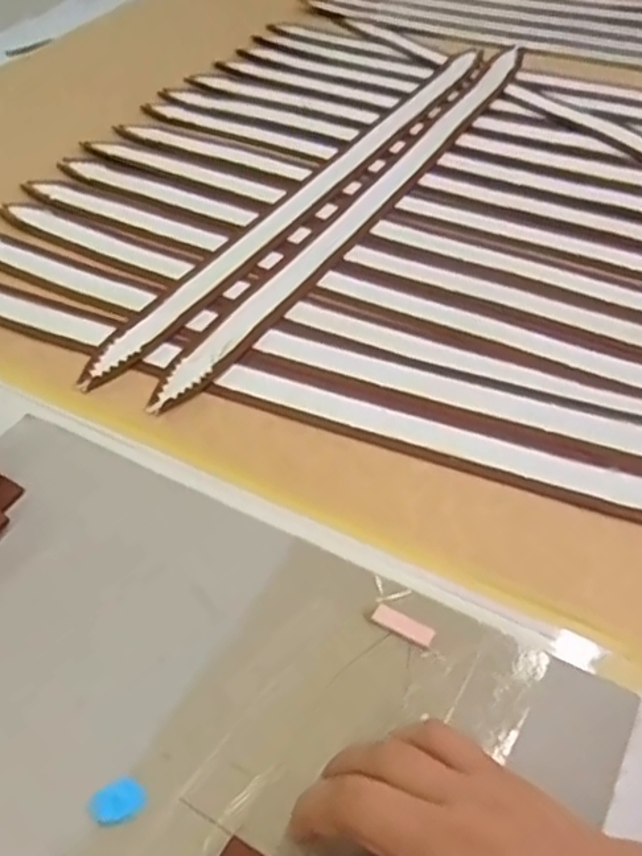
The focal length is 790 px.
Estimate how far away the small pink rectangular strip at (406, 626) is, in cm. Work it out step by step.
Opposite edges: (373, 610), (432, 641)
True size ≈ 3.2 cm
Size in the image = √((432 − 373)² + (641 − 610)²) = 67 px
Depth = focal length × true size / size in the image = 790 × 3.2 / 67 = 37.7 cm
